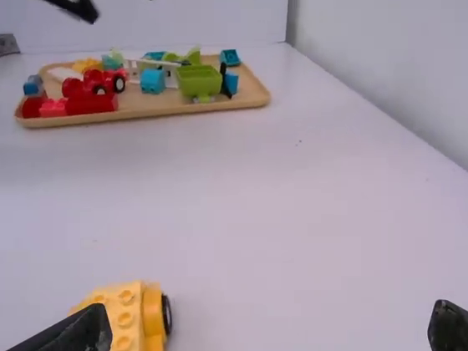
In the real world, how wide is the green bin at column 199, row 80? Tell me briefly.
Close to 6.6 centimetres.
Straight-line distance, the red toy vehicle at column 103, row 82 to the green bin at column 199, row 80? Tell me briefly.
16.0 centimetres or so.
